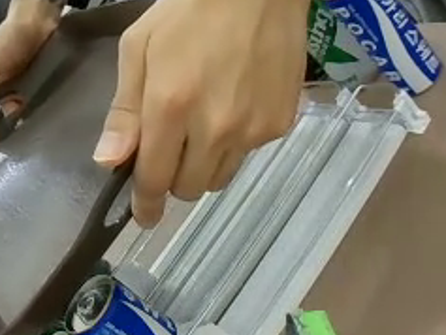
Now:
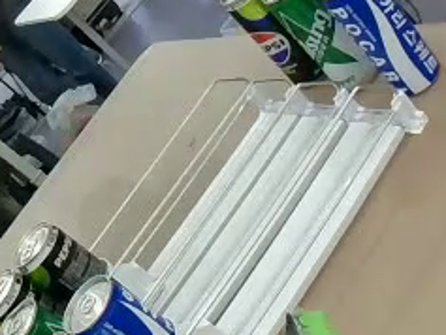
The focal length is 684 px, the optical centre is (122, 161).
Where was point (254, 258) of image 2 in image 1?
[256, 258]
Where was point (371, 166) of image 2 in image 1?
[373, 166]
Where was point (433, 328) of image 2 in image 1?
[435, 328]
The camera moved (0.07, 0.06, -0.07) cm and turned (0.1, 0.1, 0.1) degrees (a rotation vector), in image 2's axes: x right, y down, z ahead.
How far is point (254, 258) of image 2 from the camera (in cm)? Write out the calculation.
Same point in image 1: (256, 258)
Lens distortion: small
Corrected for the turn = (256, 258) rotated by (-0.1, -0.1, -0.1) degrees = (255, 259)
Shift in x = 255 - 254 = 1 px, too small to triangulate
Depth ~ 60.7 cm
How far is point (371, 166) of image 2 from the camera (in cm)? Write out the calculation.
Same point in image 1: (373, 166)
Lens distortion: too large to triangulate
Depth ~ 56.2 cm
